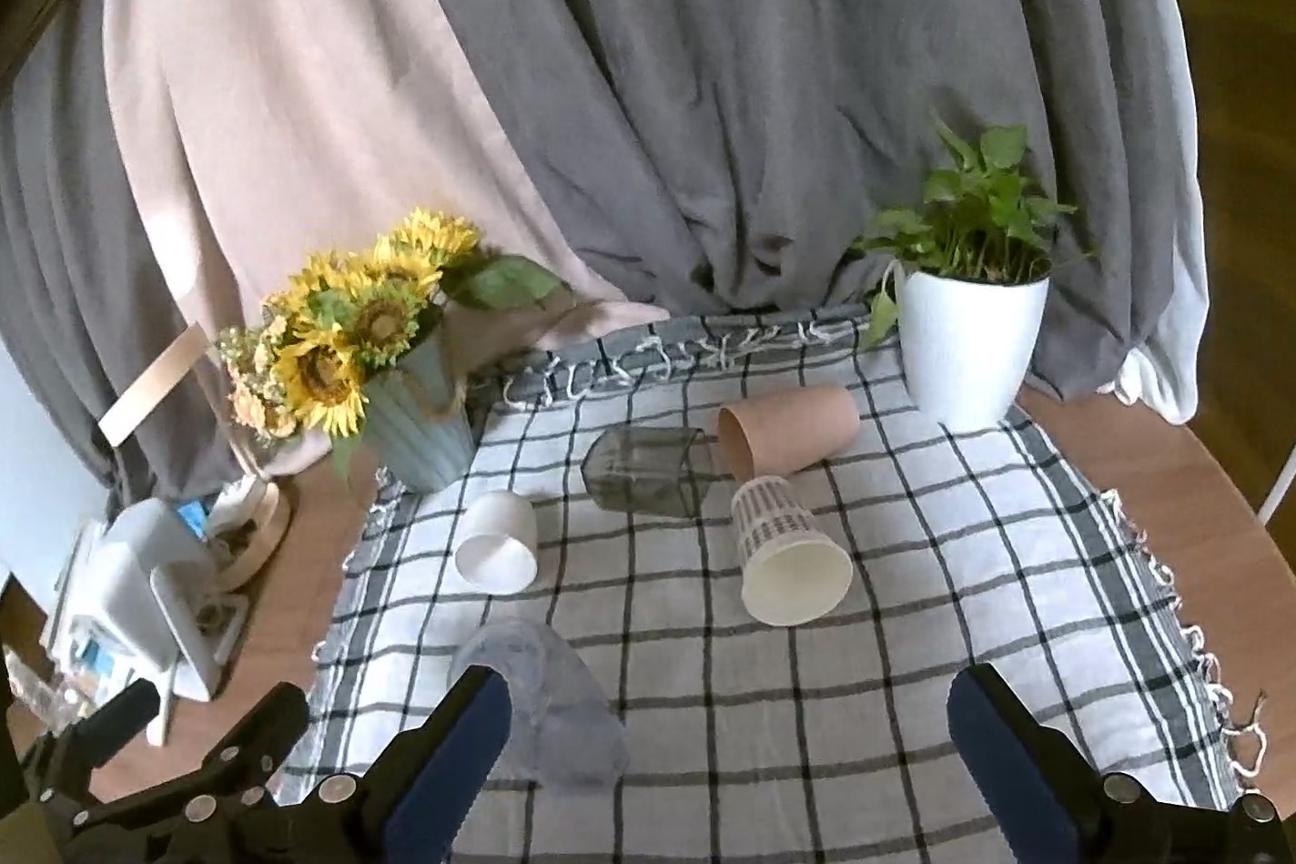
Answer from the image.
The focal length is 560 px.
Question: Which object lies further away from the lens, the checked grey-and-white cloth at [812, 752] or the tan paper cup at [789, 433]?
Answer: tan paper cup

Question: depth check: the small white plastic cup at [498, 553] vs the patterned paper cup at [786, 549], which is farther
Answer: small white plastic cup

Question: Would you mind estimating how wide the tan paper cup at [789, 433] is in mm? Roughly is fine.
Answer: 67

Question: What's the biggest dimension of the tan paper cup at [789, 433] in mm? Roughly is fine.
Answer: 123

